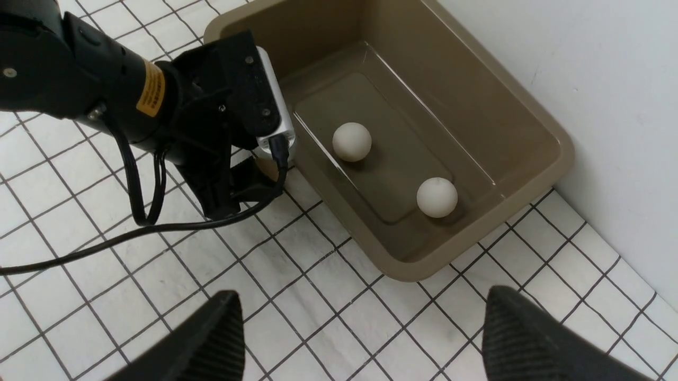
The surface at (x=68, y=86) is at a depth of 25.5 cm.
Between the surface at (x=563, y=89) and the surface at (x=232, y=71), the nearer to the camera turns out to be the surface at (x=232, y=71).
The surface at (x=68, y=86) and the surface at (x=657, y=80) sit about 41.3 cm from each other.
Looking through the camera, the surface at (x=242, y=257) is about 44.5 cm away.
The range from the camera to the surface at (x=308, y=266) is 44.9 cm.
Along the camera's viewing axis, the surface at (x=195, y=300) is 42.2 cm out.
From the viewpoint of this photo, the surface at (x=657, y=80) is 38.1 cm away.
